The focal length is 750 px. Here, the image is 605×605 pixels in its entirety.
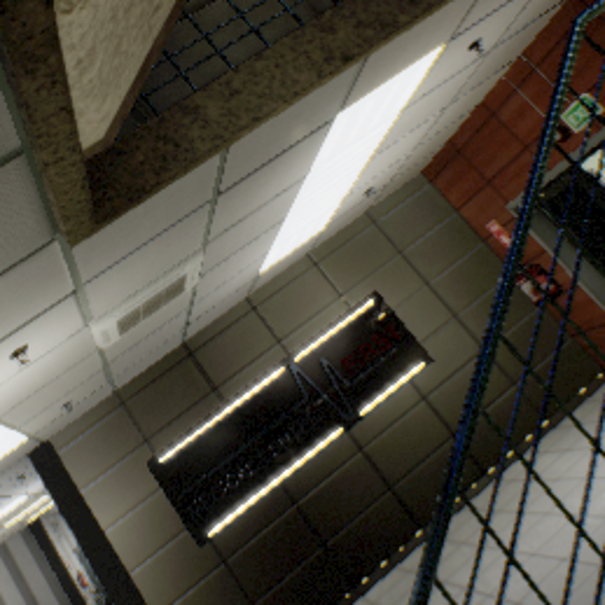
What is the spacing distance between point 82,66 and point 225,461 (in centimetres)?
697

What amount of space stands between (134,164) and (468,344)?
7296mm

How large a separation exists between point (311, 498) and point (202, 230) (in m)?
5.00

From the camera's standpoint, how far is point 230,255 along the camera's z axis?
6594 millimetres

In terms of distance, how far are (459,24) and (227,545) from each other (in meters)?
6.30

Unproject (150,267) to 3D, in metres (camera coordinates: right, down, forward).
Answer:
(-1.04, -0.24, 5.06)

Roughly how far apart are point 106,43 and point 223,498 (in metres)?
7.09

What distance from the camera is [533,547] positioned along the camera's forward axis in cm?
719

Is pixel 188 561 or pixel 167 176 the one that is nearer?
pixel 167 176

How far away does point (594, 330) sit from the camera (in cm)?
992

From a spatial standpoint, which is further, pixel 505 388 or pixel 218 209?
pixel 505 388

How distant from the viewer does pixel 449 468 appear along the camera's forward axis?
3.34 m

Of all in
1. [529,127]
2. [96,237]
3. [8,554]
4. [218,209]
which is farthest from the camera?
[8,554]

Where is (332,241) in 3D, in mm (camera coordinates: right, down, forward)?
(344, -840, 10071)

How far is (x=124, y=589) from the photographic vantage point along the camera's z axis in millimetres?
8657

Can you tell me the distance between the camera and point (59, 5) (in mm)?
2190

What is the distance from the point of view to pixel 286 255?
8.88 m

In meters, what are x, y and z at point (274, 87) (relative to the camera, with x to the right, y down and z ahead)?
(-0.14, -1.07, 3.64)

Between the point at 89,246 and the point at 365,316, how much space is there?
6.34 metres

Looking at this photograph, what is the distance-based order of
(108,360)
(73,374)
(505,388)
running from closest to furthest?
(73,374)
(108,360)
(505,388)

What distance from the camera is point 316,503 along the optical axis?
9302 mm

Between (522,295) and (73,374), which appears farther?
(522,295)

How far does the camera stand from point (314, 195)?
6.77 m
